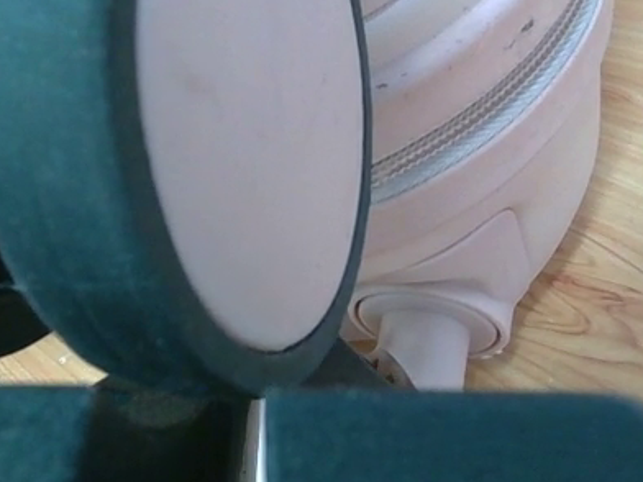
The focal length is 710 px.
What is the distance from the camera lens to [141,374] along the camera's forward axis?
0.064 m

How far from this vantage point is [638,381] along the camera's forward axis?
0.699 feet

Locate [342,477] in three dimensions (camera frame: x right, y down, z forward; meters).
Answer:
(0.001, 0.010, 0.032)

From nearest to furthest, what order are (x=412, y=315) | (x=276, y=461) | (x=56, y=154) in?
1. (x=276, y=461)
2. (x=56, y=154)
3. (x=412, y=315)

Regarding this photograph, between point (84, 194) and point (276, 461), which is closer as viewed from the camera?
point (276, 461)

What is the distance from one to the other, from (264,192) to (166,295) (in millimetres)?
20

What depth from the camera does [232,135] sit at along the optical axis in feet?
0.224

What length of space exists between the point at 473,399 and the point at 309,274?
0.052m

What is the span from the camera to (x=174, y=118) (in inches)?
2.33

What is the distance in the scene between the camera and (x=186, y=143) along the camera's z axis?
6.1cm

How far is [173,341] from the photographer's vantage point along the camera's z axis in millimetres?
61

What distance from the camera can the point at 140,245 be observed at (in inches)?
2.18

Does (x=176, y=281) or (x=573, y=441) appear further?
(x=176, y=281)

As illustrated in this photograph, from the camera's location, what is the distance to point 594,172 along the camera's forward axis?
0.832 feet

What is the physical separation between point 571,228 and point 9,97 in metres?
0.221

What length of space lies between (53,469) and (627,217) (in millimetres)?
239

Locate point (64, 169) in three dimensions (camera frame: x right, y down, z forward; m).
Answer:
(-0.020, -0.006, 0.053)
